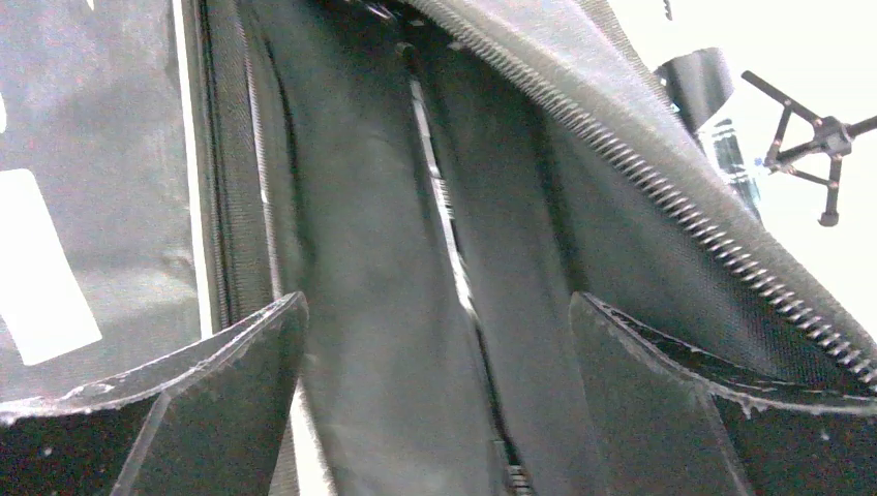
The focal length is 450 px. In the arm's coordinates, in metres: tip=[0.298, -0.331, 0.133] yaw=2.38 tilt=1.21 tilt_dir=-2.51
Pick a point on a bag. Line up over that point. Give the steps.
Bag: at (684, 384)
Spot straight below the gripper: (364, 332)
Error right in the picture: about 0.013 m
Error up in the picture: about -0.025 m
Picture right, in the arm's axes = (cos(yaw), sin(yaw)) = (cos(2.38), sin(2.38)) = (-0.724, 0.690)
Picture up, in the arm's axes = (-sin(yaw), cos(yaw)) = (-0.690, -0.724)
Move = error right * picture right + error up * picture up = 0.013 * (-0.724, 0.690) + (-0.025) * (-0.690, -0.724) = (0.008, 0.027) m
Goal = tip + move = (0.298, -0.331) + (0.008, 0.027) = (0.306, -0.304) m
Length of the move = sqrt(0.008^2 + 0.027^2) = 0.028 m
Lined up already (within 0.02 m)? 0.028 >= 0.02, so no
